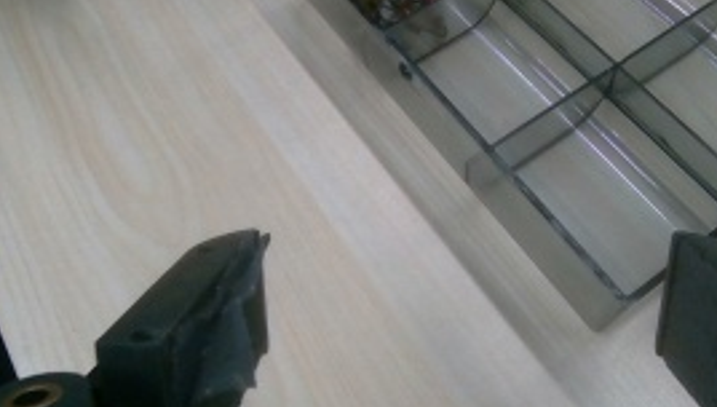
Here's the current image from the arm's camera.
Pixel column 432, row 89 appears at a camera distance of 16.4 centimetres.
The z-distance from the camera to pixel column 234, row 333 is 8.3 centimetres.
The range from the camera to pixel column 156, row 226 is 20.9 centimetres.
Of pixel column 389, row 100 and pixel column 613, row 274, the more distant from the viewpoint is pixel column 389, row 100.
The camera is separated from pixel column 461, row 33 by 22.4 centimetres.
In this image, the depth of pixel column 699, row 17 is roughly 18.8 centimetres.
